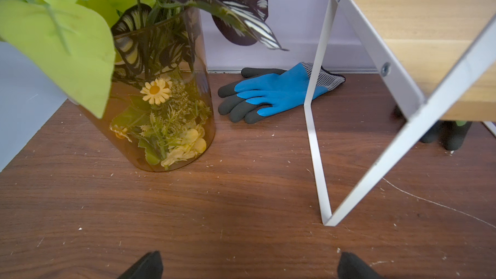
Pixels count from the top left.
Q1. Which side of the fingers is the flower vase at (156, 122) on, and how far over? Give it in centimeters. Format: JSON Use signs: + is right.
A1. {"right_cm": -9.7}

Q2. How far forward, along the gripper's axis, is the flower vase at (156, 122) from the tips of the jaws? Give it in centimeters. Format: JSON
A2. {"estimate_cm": 13.1}

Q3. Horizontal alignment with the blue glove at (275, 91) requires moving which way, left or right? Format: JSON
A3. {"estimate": "right"}

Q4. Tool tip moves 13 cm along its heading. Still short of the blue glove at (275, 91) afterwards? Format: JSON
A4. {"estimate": true}

